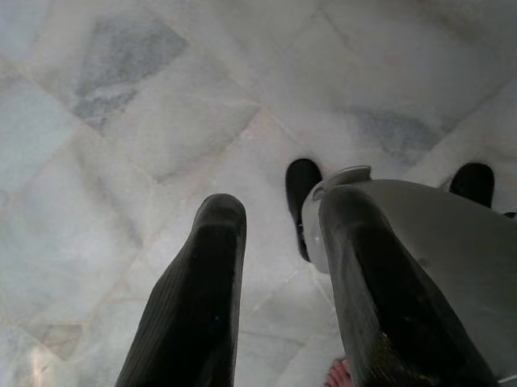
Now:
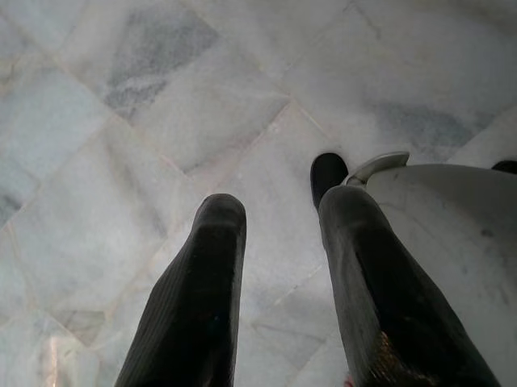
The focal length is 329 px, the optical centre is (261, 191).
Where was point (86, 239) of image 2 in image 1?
[60, 252]
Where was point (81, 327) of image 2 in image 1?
[58, 342]
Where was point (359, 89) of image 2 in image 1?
[329, 96]
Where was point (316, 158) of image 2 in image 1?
[289, 164]
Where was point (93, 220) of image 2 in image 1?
[66, 232]
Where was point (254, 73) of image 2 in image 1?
[224, 81]
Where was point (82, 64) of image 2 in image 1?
[49, 73]
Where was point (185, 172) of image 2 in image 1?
[159, 181]
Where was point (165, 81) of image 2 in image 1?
[134, 91]
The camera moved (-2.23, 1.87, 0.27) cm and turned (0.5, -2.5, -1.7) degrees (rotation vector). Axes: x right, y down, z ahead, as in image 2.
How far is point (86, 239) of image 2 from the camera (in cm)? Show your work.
Same point in image 1: (60, 252)
Lens distortion: small
Corrected for the turn = (60, 252) rotated by (-0.5, 2.5, 1.7) degrees = (77, 248)
Disparity in x = 77 − 86 = -9 px, too small to triangulate
Depth ≈ 70.5 cm
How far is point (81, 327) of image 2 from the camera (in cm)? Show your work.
Same point in image 1: (58, 342)
Lens distortion: small
Corrected for the turn = (58, 342) rotated by (-0.5, 2.5, 1.7) degrees = (72, 336)
Disparity in x = 72 − 81 = -9 px, too small to triangulate
Depth ≈ 73.2 cm
